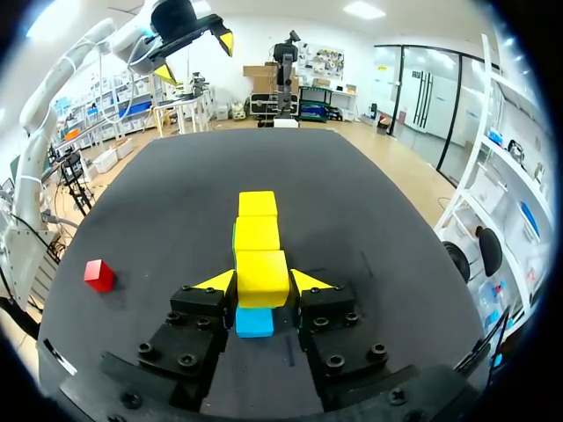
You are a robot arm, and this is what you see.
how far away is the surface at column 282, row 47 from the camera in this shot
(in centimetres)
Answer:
About 164.8cm from the camera.
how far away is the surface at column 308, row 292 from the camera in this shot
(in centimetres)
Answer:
About 7.7cm from the camera.
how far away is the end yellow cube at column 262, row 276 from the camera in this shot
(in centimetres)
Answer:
About 9.8cm from the camera.
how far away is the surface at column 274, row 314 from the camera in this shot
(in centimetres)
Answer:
About 15.9cm from the camera.
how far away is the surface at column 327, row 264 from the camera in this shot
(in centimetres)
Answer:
About 20.5cm from the camera.
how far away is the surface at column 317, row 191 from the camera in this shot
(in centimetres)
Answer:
About 31.7cm from the camera.
